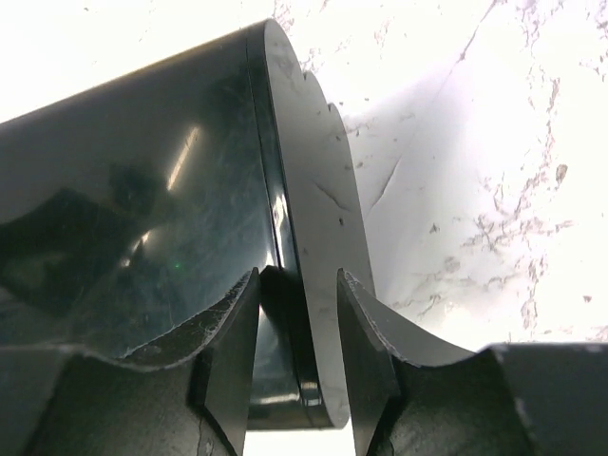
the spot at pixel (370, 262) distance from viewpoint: 323 mm
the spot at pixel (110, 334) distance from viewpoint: 178 mm
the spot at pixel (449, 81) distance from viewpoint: 308 mm
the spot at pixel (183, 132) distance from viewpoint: 170 mm
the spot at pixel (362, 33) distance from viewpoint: 332 mm
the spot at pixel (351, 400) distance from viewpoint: 110 mm
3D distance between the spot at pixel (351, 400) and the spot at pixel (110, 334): 128 mm
